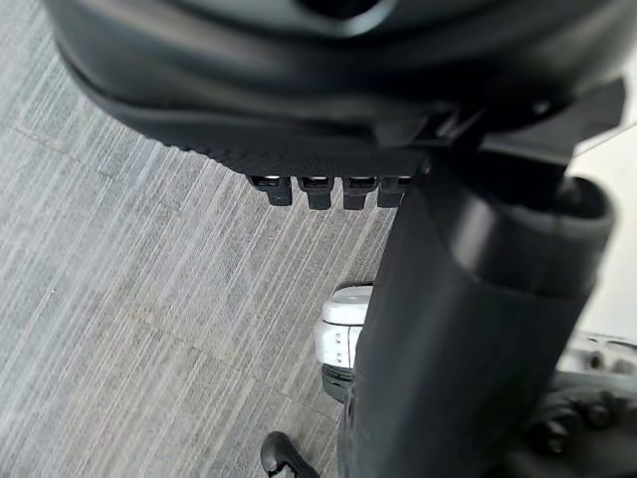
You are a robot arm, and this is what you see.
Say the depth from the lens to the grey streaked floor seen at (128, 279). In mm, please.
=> Maybe 618 mm.
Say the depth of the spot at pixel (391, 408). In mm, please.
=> Maybe 63 mm.
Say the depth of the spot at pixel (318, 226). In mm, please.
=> Maybe 631 mm.
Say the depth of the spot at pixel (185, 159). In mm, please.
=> Maybe 634 mm.
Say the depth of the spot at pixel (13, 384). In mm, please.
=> Maybe 607 mm.
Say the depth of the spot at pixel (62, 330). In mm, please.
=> Maybe 612 mm.
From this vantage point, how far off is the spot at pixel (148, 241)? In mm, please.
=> 623 mm from the camera.
